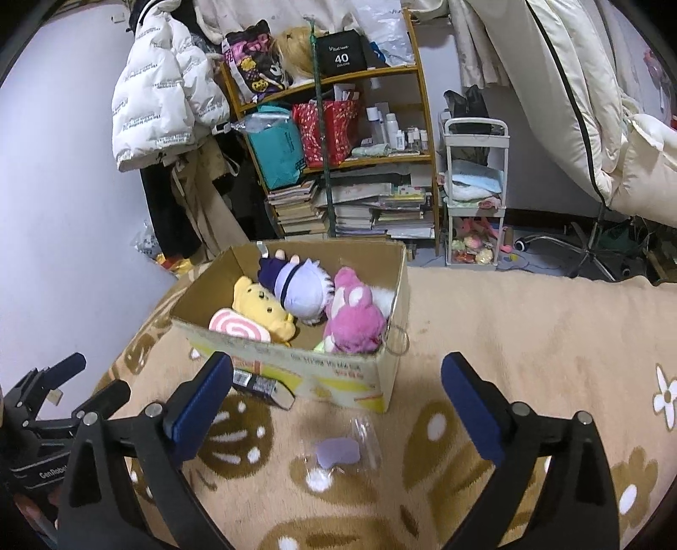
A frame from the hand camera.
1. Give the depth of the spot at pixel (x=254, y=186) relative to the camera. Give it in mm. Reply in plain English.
Along the camera's viewing axis, the spot at pixel (x=254, y=186) is 1112mm out.
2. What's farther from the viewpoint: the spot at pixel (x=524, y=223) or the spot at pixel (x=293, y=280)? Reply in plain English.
Ranking the spot at pixel (x=524, y=223) and the spot at pixel (x=293, y=280) by depth, the farther comes out as the spot at pixel (x=524, y=223).
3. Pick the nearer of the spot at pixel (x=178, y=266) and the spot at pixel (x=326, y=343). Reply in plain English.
Weighing the spot at pixel (x=178, y=266) against the spot at pixel (x=326, y=343) for camera distance, the nearer is the spot at pixel (x=326, y=343).
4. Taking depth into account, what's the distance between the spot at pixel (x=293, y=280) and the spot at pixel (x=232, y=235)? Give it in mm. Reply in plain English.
The 3D distance between the spot at pixel (x=293, y=280) and the spot at pixel (x=232, y=235) comes to 919mm.
